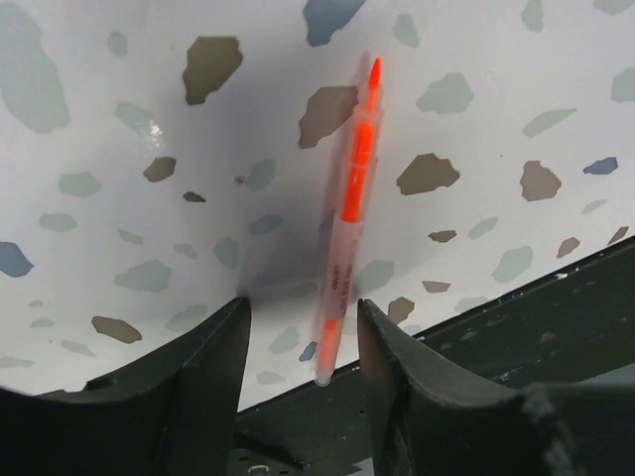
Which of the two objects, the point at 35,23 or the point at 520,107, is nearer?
the point at 35,23

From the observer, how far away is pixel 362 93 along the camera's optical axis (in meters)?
0.10

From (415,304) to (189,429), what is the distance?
0.11 m

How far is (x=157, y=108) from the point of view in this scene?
9.5cm

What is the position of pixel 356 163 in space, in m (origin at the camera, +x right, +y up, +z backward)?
(0.009, 0.021, -0.106)

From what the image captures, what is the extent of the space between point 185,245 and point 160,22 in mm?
66

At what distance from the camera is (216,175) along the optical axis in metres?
0.11

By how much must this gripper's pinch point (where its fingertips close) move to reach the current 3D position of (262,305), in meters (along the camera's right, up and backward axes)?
(-0.016, -0.001, -0.004)

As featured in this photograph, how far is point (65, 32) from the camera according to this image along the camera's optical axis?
81mm

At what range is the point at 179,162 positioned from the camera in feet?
0.35

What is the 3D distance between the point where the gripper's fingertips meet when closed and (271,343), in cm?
3.4

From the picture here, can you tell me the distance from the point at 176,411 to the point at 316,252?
7.7cm

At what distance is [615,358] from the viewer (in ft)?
0.71

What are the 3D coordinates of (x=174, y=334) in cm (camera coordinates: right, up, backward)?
(-6.1, -3.8, -15.7)

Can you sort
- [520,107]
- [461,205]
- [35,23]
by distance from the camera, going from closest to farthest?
[35,23], [520,107], [461,205]

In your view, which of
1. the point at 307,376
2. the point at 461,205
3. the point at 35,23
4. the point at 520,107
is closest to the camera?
the point at 35,23

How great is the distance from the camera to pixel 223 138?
103 millimetres

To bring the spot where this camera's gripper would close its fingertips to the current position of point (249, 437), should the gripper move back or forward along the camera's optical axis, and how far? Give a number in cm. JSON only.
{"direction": "forward", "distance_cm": 7.7}

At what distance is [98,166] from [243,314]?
0.205 feet

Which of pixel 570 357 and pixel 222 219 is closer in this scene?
pixel 222 219

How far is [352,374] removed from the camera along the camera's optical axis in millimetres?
195

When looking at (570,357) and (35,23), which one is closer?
(35,23)

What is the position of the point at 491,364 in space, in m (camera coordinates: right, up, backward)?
(0.088, -0.065, -0.202)

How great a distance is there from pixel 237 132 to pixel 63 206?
5.6 centimetres

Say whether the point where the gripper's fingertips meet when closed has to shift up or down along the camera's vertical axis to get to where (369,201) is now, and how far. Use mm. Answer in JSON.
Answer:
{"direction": "up", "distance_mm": 37}

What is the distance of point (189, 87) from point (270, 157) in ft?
0.09

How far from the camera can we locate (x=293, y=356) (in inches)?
7.07
